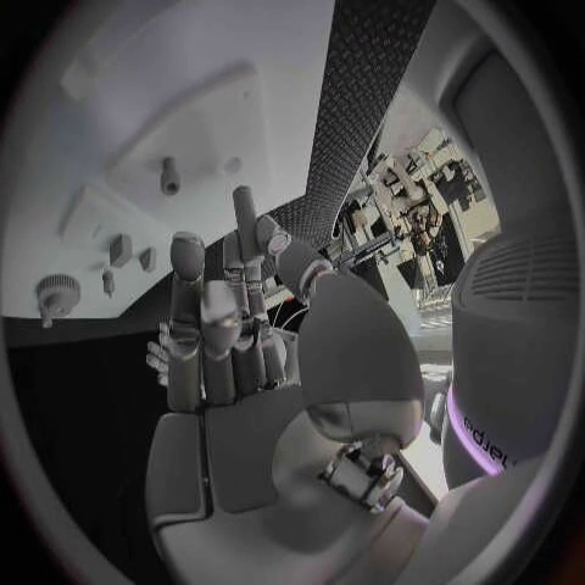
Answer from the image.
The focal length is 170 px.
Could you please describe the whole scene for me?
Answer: A grey robotic hand with jointed fingers is held palm-up beside a pale surface with several small parts on it, including a ridged round knob and some pegs or blocks. To the right is a rounded grey robot part with a glowing purple strip, and behind it is a cluttered, brightly lit area. The view is circular and distorted, with dark edges.
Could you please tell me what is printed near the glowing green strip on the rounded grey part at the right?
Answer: The glowing strip is purple rather than green, and the dark lettering near it appears to read "sharpa", though it is partly cut off.
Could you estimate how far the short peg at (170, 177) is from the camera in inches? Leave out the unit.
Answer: 3.0
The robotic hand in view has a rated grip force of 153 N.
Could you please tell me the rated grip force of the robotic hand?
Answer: 153 N
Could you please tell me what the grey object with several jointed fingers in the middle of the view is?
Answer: A robotic hand
